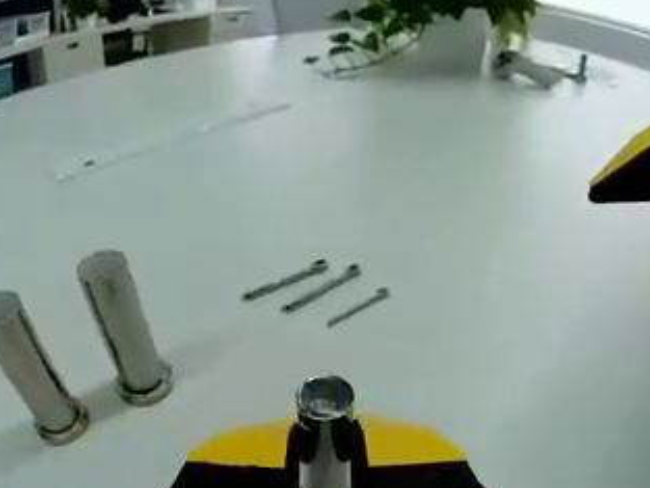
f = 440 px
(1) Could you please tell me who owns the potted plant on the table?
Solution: I'm sorry, but the photo can't tell me who owns the plant.
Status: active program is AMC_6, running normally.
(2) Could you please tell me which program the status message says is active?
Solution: The active program is AMC_6.
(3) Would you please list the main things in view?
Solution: Metal cylinders, small metal rods, a clear strip, a plant, a white table and a yellow-and-black gripper.
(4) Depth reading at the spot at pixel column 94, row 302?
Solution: 13.9 cm
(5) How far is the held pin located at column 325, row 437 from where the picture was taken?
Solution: 10.1 cm
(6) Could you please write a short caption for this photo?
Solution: A yellow-and-black gripper holds a metal piece over a white table with other metal parts and a leafy plant.
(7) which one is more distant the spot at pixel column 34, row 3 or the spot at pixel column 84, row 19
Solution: The spot at pixel column 34, row 3
